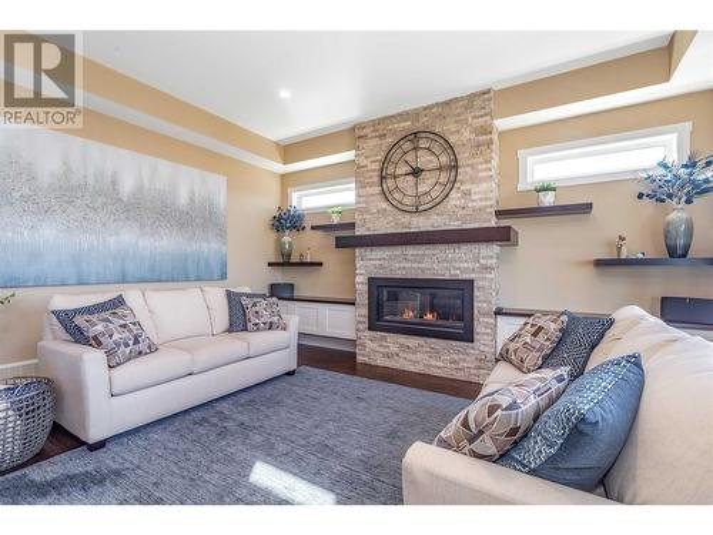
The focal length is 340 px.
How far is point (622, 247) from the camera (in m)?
3.154
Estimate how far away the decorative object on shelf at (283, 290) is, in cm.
507.4
